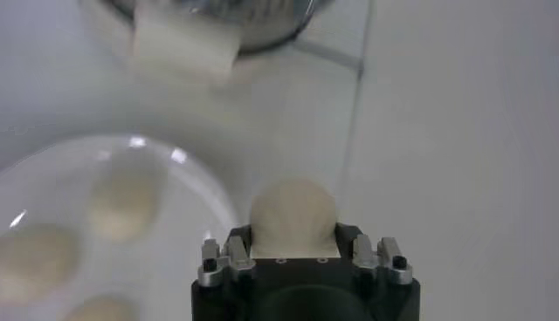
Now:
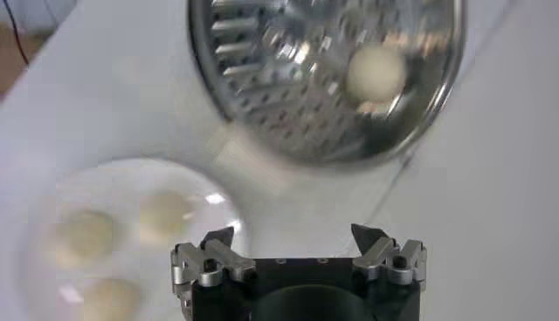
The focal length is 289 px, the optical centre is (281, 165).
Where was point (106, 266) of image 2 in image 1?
[81, 283]
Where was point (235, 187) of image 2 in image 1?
[196, 142]
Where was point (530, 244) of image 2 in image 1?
[507, 111]
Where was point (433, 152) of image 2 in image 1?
[381, 48]
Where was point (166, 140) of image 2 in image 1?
[95, 113]
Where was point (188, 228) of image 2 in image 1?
[161, 204]
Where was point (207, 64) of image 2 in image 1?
out of view
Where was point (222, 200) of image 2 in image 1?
[185, 159]
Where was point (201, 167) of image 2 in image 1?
[149, 132]
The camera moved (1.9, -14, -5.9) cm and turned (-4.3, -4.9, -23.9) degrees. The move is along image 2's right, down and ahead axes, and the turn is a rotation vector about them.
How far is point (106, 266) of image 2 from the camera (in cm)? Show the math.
In image 1: (81, 283)
Lens distortion: small
Without the rotation = (81, 283) rotated by (4.3, 4.9, 23.9) degrees = (94, 174)
Disparity in y = 174 − 266 = -92 px
Pixels from centre = 174 − 165 = 9 px
Depth = (focal length × move down − pixels from centre × move ahead) ÷ disparity = (289 × (-14) − 9 × (-5.9)) ÷ (-92) = (-4046 − (-53.1)) ÷ (-92) = -3992.9 ÷ (-92) = 43.4 cm
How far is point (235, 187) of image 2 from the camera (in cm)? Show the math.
In image 1: (196, 142)
Lens distortion: small
Without the rotation = (196, 142) rotated by (4.3, 4.9, 23.9) degrees = (241, 94)
Disparity in y = 94 − 187 = -93 px
Pixels from centre = 94 − 165 = -71 px
Depth = (focal length × move down − pixels from centre × move ahead) ÷ disparity = (289 × (-14) − (-71) × (-5.9)) ÷ (-93) = (-4046 − 418.9) ÷ (-93) = -4464.9 ÷ (-93) = 48.0 cm
